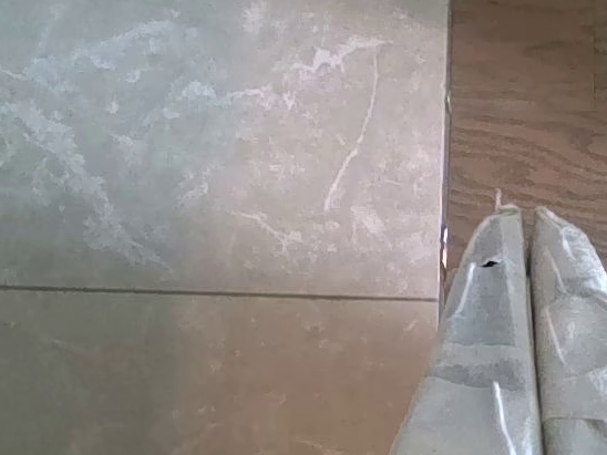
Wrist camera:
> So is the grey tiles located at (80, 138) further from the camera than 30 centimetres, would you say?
yes
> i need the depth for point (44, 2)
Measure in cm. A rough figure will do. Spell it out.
seventy-three centimetres
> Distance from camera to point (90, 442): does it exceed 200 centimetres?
no
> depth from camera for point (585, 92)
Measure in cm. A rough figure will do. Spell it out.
sixty-one centimetres
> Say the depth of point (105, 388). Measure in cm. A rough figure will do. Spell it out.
sixty-six centimetres
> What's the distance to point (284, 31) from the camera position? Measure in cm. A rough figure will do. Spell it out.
sixty-eight centimetres
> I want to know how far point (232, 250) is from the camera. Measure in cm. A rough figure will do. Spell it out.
sixty-five centimetres
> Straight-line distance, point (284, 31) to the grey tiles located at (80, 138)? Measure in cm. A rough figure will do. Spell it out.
twenty-one centimetres
